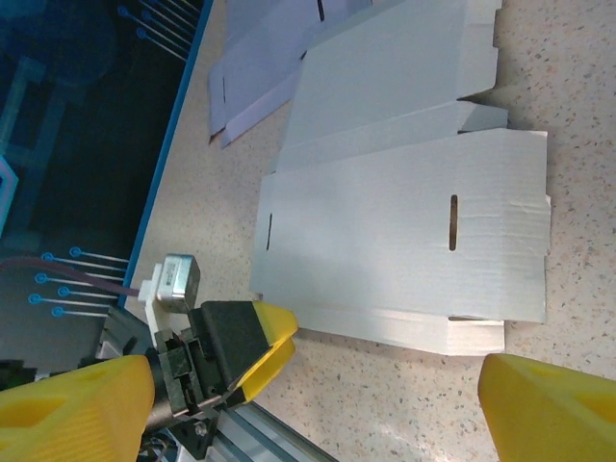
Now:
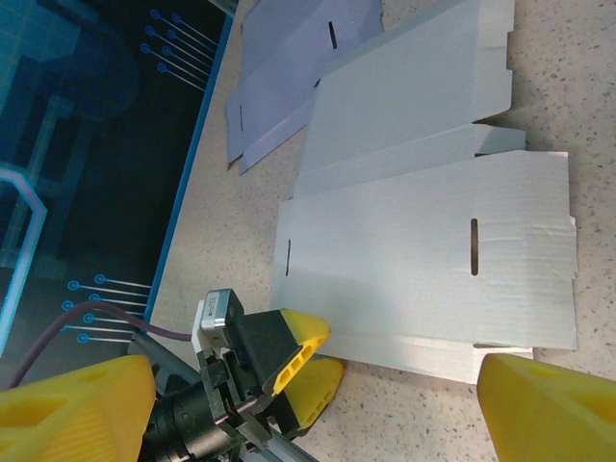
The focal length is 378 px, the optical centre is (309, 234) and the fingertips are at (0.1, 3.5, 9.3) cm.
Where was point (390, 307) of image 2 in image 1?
[369, 282]
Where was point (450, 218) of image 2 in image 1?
[432, 194]
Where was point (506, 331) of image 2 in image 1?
[480, 305]
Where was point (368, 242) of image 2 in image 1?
[349, 217]
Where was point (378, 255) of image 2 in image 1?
[359, 230]
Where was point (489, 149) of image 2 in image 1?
[472, 127]
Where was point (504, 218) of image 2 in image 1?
[484, 195]
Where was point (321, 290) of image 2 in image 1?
[301, 264]
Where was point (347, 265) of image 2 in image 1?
[328, 239]
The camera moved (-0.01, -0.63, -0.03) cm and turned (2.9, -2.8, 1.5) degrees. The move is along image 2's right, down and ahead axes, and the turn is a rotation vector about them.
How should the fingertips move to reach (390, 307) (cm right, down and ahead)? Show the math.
Match in image 1: (369, 282)
Lens distortion: small
Without the rotation = (369, 282) rotated by (-2.9, 2.8, -1.5) degrees = (390, 300)
Disparity in y = 300 - 307 = -7 px, too small to triangulate
Depth ≈ 30.0 cm
Right of the camera = (x - centre x) · depth / focal length = (390 - 309) · 30.0 / 378 = 6.4 cm
Down from the camera = (y - centre y) · depth / focal length = (307 - 234) · 30.0 / 378 = 5.8 cm
Offset = (right, down, depth) - fingertips = (6.4, 5.8, 30.0) - (0.1, 3.5, 9.3) = (6.3, 2.3, 20.7) cm
Between the fingers? no
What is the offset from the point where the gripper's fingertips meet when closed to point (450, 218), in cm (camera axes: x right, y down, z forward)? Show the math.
Match in image 1: (432, 194)
Lens distortion: small
Without the rotation = (432, 194) rotated by (-2.9, 2.8, -1.5) degrees = (451, 209)
Disparity in y = 209 - 218 = -9 px, too small to triangulate
Depth ≈ 27.8 cm
Right of the camera ≈ 10.5 cm
Down from the camera ≈ -1.3 cm
Offset = (right, down, depth) - fingertips = (10.5, -1.3, 27.8) - (0.1, 3.5, 9.3) = (10.4, -4.8, 18.5) cm
Between the fingers? no
